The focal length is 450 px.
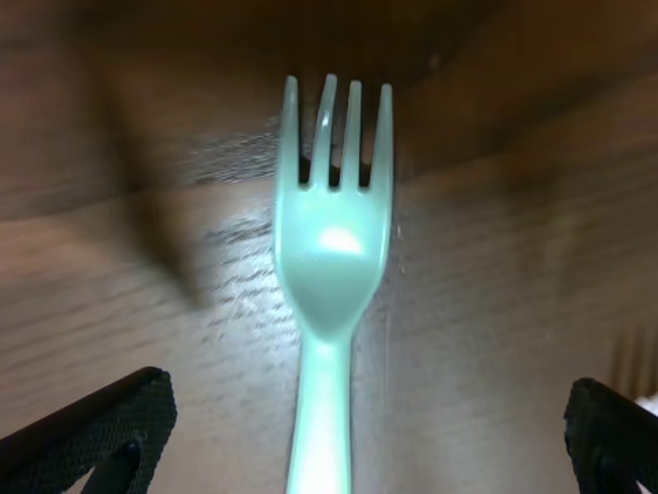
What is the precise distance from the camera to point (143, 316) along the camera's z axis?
115 mm

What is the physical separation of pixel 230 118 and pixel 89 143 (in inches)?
1.16

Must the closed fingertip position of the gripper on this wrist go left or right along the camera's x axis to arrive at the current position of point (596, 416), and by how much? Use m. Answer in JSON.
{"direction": "right", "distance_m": 0.043}

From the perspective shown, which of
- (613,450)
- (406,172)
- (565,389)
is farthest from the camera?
(565,389)

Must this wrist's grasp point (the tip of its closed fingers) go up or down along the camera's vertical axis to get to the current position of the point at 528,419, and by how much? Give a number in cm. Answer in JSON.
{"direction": "down", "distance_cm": 1.8}

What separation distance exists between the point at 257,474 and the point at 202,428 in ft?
0.085

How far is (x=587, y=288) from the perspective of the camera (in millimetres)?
108

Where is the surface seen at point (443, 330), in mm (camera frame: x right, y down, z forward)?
(30, 22, 116)

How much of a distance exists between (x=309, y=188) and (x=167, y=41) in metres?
0.038

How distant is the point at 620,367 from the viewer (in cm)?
12.1

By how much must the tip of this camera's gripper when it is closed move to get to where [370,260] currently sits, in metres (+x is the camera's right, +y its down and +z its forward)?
(0.002, -0.031, 0.008)

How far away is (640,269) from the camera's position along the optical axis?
0.105 m

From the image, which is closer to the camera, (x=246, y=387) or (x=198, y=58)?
(x=198, y=58)

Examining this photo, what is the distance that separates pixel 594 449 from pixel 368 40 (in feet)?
0.292

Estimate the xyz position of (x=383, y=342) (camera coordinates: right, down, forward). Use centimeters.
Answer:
(1.5, 2.5, 11.8)

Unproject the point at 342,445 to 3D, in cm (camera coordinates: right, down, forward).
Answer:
(0.4, 6.1, 13.7)

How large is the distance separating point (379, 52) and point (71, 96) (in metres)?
0.060

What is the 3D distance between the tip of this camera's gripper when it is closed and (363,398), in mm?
35

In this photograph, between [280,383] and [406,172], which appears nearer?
[406,172]

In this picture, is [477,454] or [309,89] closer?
[309,89]

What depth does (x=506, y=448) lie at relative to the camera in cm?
13.8

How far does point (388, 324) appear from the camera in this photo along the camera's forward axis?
11.5 cm

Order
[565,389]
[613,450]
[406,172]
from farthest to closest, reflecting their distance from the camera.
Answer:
1. [565,389]
2. [406,172]
3. [613,450]

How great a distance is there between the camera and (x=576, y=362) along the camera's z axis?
0.395 feet

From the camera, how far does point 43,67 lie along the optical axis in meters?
0.087

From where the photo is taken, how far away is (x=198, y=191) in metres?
0.099

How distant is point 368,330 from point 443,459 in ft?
0.194
